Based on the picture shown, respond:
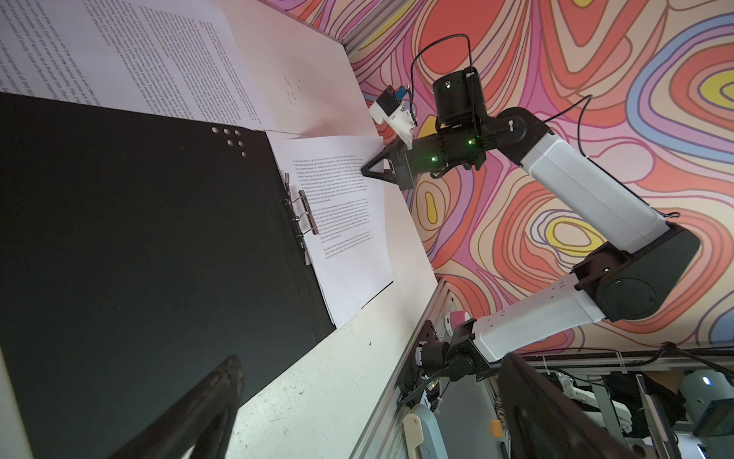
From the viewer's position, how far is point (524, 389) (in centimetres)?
8.0

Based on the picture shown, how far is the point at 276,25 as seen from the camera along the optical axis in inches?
19.96

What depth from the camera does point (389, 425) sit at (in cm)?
43.2

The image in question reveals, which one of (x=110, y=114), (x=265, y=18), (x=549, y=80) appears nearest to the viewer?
(x=110, y=114)

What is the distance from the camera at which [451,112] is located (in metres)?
0.400

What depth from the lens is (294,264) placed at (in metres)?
0.373

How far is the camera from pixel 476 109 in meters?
0.390

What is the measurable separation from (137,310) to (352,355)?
287mm

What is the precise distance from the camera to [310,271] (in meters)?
0.394

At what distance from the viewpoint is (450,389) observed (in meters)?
0.635

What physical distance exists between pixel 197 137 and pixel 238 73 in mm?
142

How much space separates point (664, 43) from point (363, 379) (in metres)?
0.800

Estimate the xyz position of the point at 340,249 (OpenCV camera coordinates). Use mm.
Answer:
(-53, 42, 463)

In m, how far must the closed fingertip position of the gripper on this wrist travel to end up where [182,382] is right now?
0.237

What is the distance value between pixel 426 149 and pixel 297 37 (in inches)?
15.16

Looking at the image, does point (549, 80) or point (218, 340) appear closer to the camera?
point (218, 340)

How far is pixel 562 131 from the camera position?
0.591 metres

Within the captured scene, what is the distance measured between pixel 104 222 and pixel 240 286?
132 millimetres

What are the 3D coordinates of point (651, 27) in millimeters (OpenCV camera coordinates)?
(539, -352, 489)

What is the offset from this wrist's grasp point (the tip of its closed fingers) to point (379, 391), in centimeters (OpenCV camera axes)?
(1.9, 21.5, 34.4)

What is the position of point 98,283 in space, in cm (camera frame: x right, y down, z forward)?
(-22.3, 4.5, 21.1)

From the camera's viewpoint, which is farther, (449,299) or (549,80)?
(449,299)

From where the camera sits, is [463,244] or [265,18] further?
[463,244]

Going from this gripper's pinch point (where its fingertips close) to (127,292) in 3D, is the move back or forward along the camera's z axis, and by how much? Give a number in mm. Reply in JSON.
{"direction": "forward", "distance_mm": 129}

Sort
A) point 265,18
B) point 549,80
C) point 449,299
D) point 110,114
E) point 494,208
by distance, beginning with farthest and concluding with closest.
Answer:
point 449,299 > point 494,208 > point 549,80 > point 265,18 > point 110,114

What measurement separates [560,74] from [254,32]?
635mm

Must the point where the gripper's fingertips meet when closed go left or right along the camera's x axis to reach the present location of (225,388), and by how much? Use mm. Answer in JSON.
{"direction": "left", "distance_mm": 46}
